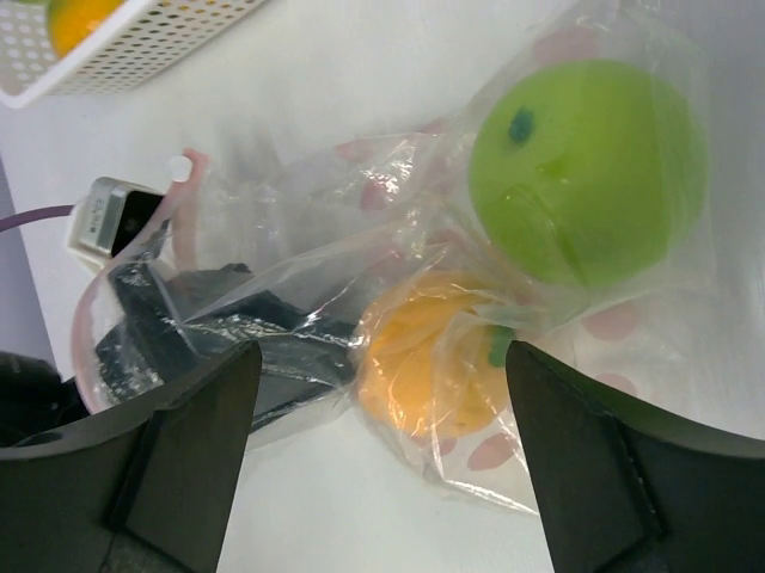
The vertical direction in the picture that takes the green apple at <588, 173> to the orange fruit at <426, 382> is down.
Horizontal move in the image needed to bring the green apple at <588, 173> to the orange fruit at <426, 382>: left.
